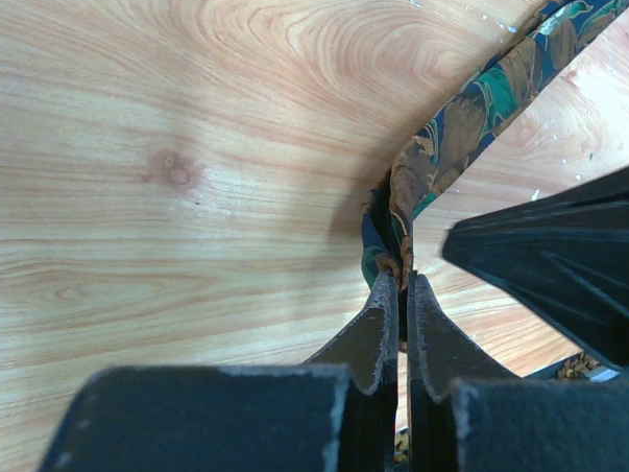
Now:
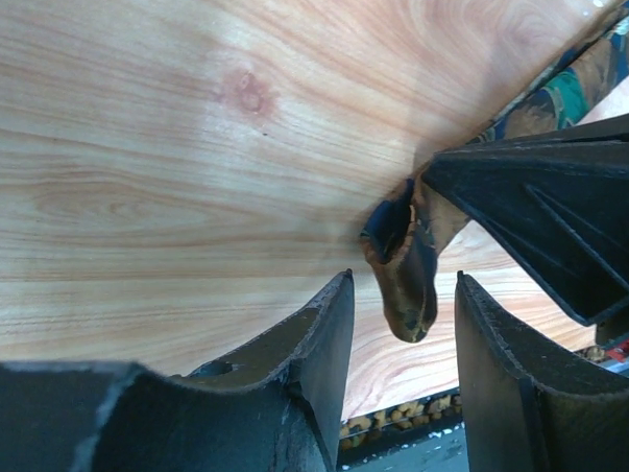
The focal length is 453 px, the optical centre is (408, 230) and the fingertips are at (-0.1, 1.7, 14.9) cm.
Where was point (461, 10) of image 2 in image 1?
[373, 61]
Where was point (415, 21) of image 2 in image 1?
[328, 78]
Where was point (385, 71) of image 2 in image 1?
[307, 128]
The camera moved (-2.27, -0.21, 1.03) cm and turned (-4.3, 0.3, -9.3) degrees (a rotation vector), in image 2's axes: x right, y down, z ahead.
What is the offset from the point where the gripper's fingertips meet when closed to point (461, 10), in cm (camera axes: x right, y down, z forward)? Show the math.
In image 1: (373, 61)
Lens distortion: small
Without the rotation = (373, 61) rotated by (4.3, -0.3, 9.3) degrees = (401, 17)
Disparity in x = 401 - 461 = -60 px
Pixels from centre = 401 - 408 = -7 px
Depth = (focal length · move right - pixels from centre · move ahead) / disparity = (453 · (-2.27) - (-7) · 1.03) / (-60) = (-1028.31 - (-7.21)) / (-60) = -1021.1 / (-60) = 17.0 cm
Right of the camera = (x - centre x) · depth / focal length = (461 - 408) · 17.0 / 453 = 2.0 cm
Down from the camera = (y - centre y) · depth / focal length = (10 - 230) · 17.0 / 453 = -8.3 cm
From the fingertips = (right, down, depth) - fingertips = (2.0, -8.3, 17.0) - (-0.1, 1.7, 14.9) = (2.1, -10.0, 2.1) cm
Between the fingers? no
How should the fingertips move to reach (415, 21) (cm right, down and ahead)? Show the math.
In image 1: (328, 78)
Lens distortion: small
Without the rotation = (328, 78) rotated by (4.3, -0.3, 9.3) degrees = (352, 27)
Disparity in x = 352 - 415 = -63 px
Pixels from centre = 352 - 408 = -56 px
Depth = (focal length · move right - pixels from centre · move ahead) / disparity = (453 · (-2.27) - (-56) · 1.03) / (-63) = (-1028.31 - (-57.68)) / (-63) = -970.63 / (-63) = 15.4 cm
Right of the camera = (x - centre x) · depth / focal length = (415 - 408) · 15.4 / 453 = 0.2 cm
Down from the camera = (y - centre y) · depth / focal length = (21 - 230) · 15.4 / 453 = -7.1 cm
From the fingertips = (right, down, depth) - fingertips = (0.2, -7.1, 15.4) - (-0.1, 1.7, 14.9) = (0.3, -8.8, 0.5) cm
Between the fingers? no
